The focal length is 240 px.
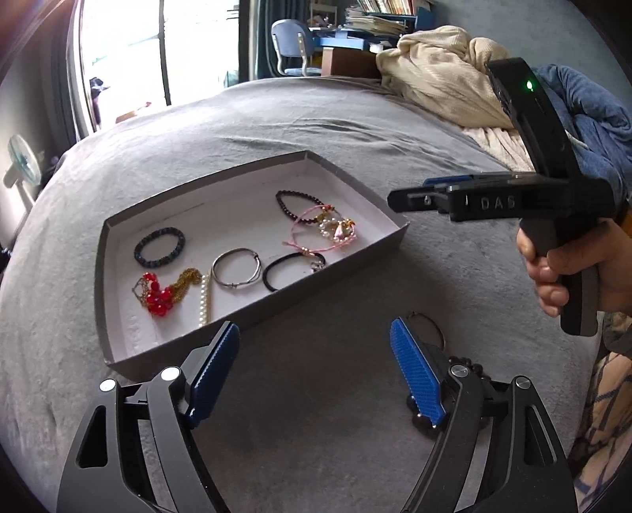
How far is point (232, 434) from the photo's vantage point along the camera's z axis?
0.407ft

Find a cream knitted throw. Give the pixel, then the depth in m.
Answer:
[435, 75], 0.668 m

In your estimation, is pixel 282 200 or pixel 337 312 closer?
pixel 337 312

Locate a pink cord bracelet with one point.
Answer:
(312, 237)

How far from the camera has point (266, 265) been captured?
0.23 meters

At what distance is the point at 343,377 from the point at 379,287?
0.09 metres

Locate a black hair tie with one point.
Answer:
[290,272]

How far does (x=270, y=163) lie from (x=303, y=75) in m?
1.22

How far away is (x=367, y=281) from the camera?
0.22m

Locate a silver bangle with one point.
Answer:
[236, 268]

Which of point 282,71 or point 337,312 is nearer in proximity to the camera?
point 337,312

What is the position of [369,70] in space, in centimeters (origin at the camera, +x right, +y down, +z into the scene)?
(27.4, -99.0, 95.6)

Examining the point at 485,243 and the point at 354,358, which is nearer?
the point at 354,358

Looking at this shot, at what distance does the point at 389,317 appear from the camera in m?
0.20

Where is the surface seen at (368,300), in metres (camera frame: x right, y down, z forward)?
(0.046, 0.035, 0.208)

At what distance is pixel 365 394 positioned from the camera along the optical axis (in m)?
0.15

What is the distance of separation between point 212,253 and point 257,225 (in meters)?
0.06

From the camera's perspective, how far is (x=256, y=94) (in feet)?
2.30

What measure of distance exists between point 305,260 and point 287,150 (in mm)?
253

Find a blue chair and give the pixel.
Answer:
[292, 51]

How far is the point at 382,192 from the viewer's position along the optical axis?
32.2cm

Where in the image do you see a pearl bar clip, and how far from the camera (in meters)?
[204, 296], 0.192 meters

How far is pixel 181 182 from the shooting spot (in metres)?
0.31
